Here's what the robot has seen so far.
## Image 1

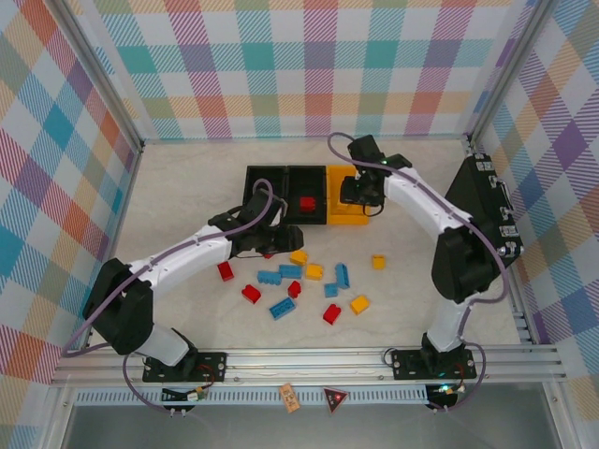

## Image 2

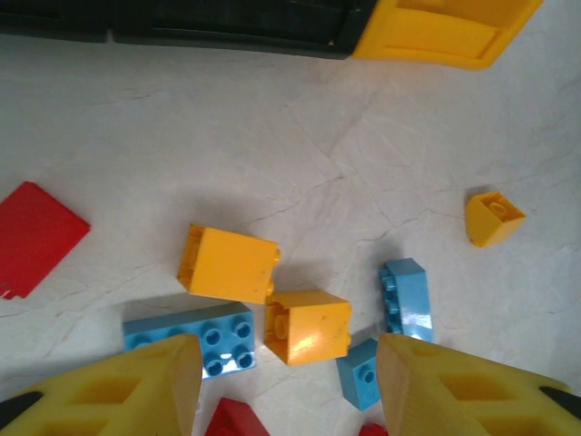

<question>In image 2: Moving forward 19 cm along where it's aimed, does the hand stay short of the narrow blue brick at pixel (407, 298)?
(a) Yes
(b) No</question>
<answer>(b) No</answer>
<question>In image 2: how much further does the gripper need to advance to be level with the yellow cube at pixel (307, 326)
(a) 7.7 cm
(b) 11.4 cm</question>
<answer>(a) 7.7 cm</answer>
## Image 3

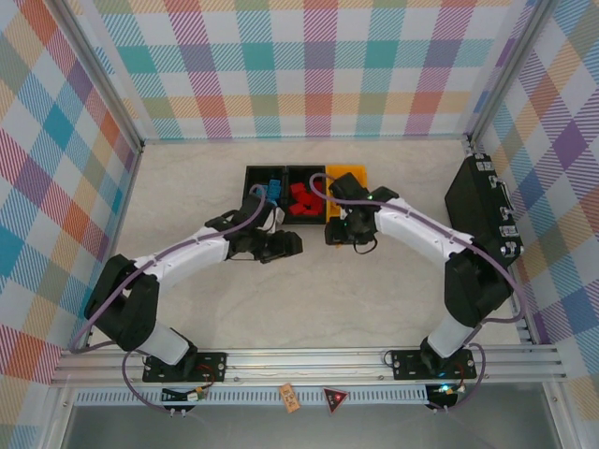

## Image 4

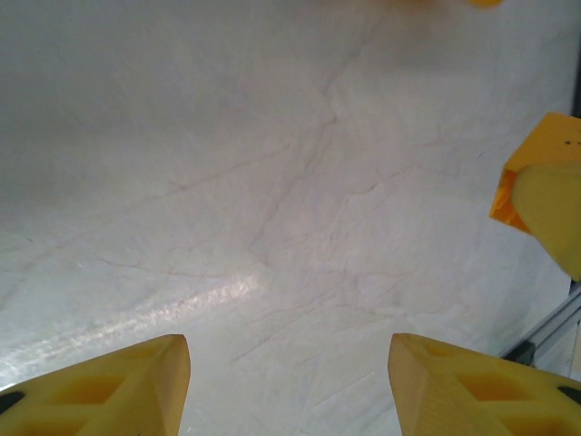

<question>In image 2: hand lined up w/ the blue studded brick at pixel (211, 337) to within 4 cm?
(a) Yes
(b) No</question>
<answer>(b) No</answer>
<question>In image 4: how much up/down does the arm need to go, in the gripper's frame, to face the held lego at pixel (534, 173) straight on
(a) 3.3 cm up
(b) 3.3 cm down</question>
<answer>(a) 3.3 cm up</answer>
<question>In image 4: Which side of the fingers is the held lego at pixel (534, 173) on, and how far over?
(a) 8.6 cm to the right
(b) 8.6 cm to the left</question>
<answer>(a) 8.6 cm to the right</answer>
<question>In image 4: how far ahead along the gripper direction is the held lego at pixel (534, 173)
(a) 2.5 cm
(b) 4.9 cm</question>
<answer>(b) 4.9 cm</answer>
